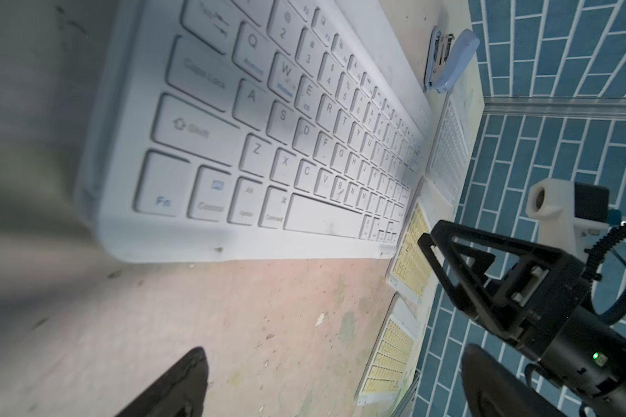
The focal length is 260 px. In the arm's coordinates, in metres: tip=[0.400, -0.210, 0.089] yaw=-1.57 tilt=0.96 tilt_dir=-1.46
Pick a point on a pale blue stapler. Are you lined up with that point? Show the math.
Pale blue stapler: pixel (451, 61)
Going straight down, the gripper lands at: (220, 272)
Offset right in the picture ≈ 0.264 m
Offset up in the picture ≈ 0.110 m
Picture right, in the arm's axes = (cos(yaw), sin(yaw)) = (cos(-1.57), sin(-1.57)) = (0.001, -1.000)
Picture up, in the arm's axes = (-sin(yaw), cos(yaw)) = (1.000, 0.001)
Move = offset right · picture right + offset up · picture up = 0.264 · (0.001, -1.000) + 0.110 · (1.000, 0.001) = (0.110, -0.264) m
Target = tip + move = (0.400, -0.210) + (0.110, -0.264) = (0.510, -0.474) m
Distance to move = √(0.110² + (-0.264)²) = 0.286 m
Lined up (within 0.02 m)? 0.286 ≥ 0.02, so no
